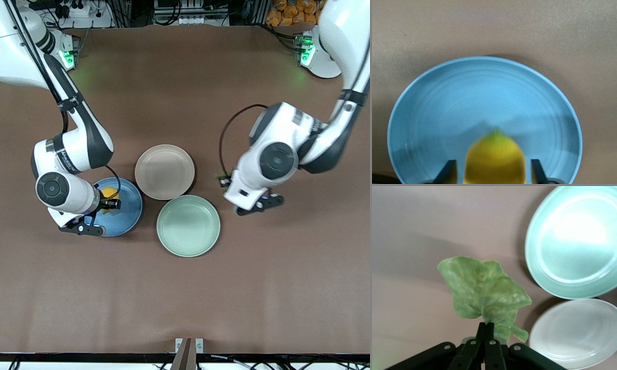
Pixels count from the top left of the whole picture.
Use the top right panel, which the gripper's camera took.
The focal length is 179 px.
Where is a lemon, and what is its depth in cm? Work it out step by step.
Location: (495, 174)
Endpoints: (465, 170), (525, 170)
Span in the image = 525 − 465 = 60 px
Actual span ≈ 5.1 cm
Distance = focal length × actual span ÷ span in the image = 179 × 5.1 ÷ 60 = 15.2 cm
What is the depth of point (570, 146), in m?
0.183
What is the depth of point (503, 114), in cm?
18.4
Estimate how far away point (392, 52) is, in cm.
17.7
